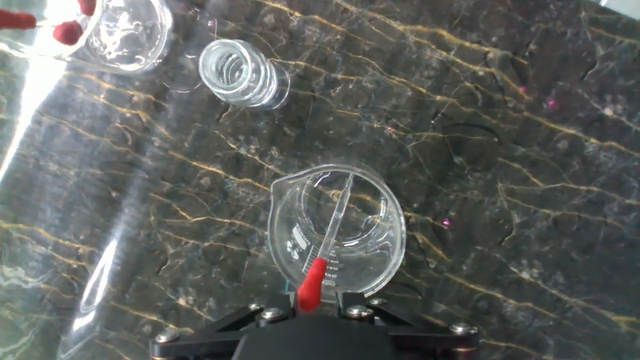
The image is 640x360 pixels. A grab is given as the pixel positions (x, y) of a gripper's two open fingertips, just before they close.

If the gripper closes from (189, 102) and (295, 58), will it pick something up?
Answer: Yes

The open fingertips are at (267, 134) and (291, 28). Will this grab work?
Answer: No

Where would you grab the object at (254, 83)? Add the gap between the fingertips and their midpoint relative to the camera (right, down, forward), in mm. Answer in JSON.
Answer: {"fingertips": [[224, 112], [259, 31]], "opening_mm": 63, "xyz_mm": [-59, -75, 328]}

